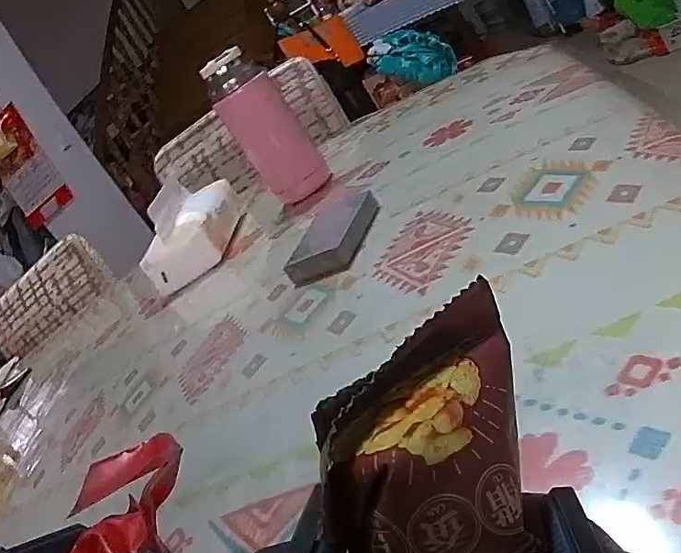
Q: How far away from the viewer does point (407, 311) sit?
A: Roughly 31.8 cm.
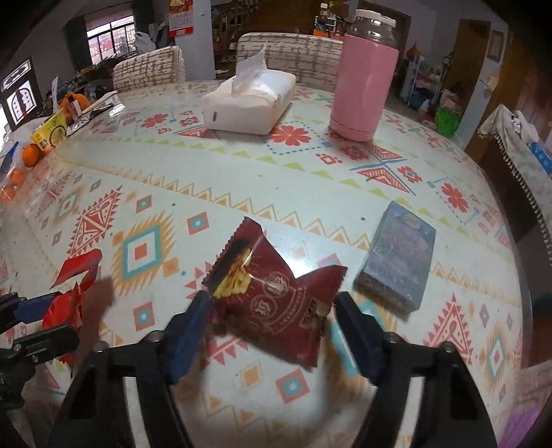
Q: How far away from the viewer does point (406, 275) sit?
A: Roughly 13.1 cm.
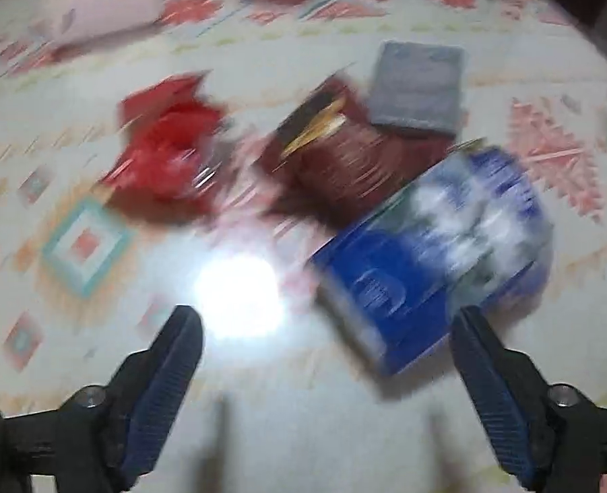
Q: How far away from the viewer does point (407, 0) sit?
A: Roughly 31.6 cm.
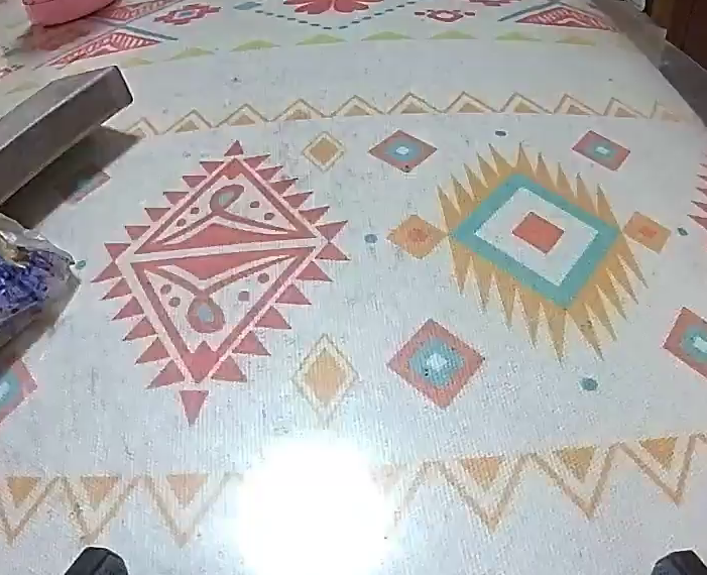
Q: How far away from the viewer does point (272, 181) sit?
A: Roughly 19.9 cm.
